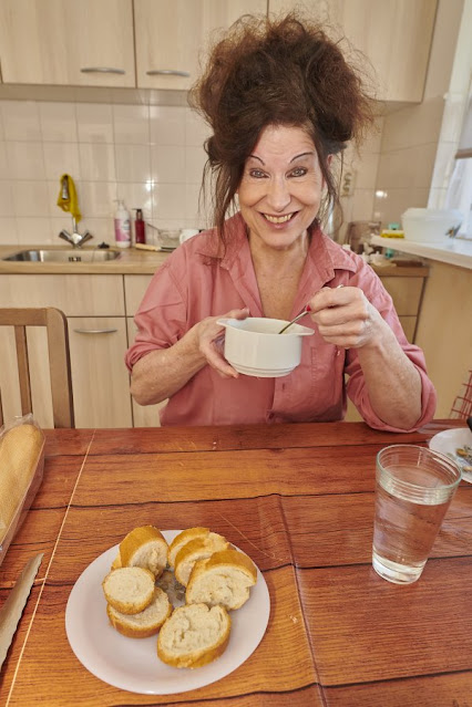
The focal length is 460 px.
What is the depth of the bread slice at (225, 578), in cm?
50.7
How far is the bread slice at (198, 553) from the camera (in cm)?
53.1
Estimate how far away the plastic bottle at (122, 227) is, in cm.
250.8
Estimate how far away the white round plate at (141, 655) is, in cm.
46.1
